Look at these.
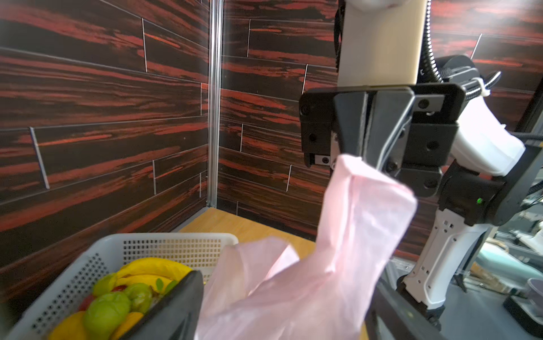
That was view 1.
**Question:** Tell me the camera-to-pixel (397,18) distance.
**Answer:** 4.3 in

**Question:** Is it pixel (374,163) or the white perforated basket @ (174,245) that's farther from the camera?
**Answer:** the white perforated basket @ (174,245)

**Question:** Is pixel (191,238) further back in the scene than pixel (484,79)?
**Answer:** yes

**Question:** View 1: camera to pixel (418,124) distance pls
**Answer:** 4.9 in

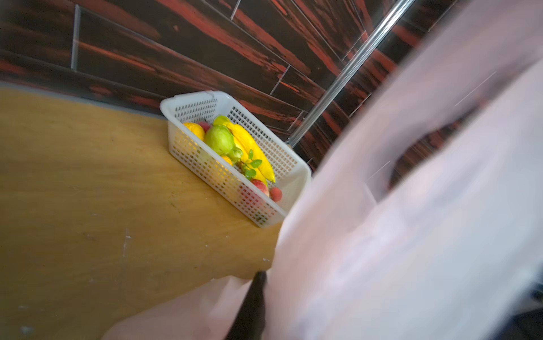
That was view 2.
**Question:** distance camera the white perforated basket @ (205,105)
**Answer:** 19.5 in

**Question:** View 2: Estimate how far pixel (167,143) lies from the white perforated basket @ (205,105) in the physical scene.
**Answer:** 5.2 in

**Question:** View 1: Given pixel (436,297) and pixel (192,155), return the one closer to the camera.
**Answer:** pixel (436,297)

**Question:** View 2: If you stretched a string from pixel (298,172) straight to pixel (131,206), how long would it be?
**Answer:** 16.1 in

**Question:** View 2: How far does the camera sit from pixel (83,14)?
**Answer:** 12.3 in

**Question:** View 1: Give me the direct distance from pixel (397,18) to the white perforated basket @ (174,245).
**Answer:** 24.6 in

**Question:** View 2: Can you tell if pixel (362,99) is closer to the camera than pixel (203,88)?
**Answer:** no

